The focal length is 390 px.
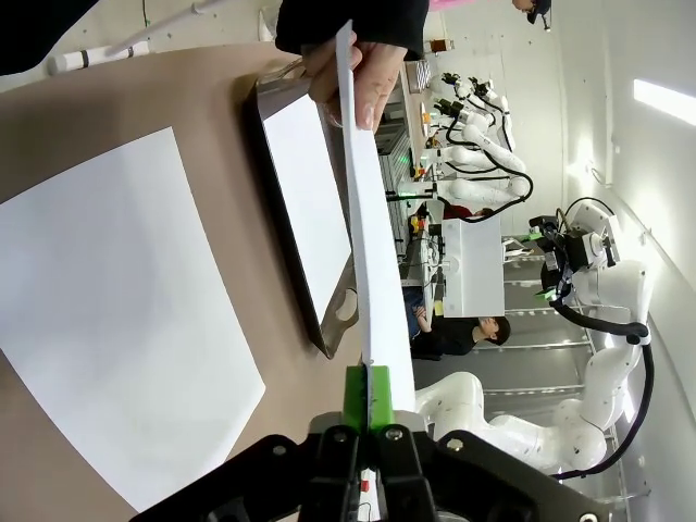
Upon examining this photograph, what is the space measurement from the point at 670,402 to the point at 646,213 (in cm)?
160.8

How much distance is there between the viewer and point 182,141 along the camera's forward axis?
1.016 feet

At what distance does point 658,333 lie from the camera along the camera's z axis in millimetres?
2447

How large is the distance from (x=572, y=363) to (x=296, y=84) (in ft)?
13.794

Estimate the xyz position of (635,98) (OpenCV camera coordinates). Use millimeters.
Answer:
(2555, -1465, 2566)

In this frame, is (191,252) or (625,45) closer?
(191,252)

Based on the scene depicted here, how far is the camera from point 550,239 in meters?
0.587

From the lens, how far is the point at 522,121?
467.1 centimetres

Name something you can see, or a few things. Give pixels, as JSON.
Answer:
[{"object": "sheet", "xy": [370, 250]}]

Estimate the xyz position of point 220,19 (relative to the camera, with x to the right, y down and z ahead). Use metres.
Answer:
(-0.642, -1.254, 1.665)

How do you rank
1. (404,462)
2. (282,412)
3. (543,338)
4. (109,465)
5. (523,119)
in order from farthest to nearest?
(523,119), (543,338), (282,412), (109,465), (404,462)

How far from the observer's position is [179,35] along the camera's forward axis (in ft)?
4.595

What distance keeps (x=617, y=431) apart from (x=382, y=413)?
403.3cm

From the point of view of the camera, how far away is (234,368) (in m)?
0.373

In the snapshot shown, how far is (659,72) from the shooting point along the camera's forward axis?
2168mm

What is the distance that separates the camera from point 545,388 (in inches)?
136.18

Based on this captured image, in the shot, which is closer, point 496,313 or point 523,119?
point 496,313

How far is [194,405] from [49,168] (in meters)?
0.224
